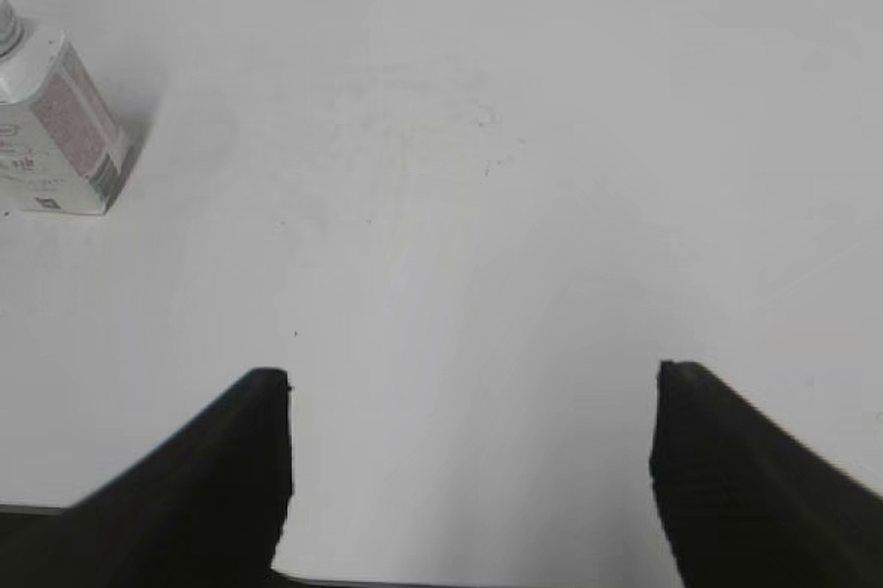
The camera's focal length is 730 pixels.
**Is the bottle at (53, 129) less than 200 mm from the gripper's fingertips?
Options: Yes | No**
No

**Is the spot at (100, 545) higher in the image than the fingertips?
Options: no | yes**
no

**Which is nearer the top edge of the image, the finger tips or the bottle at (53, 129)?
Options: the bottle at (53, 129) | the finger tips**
the bottle at (53, 129)

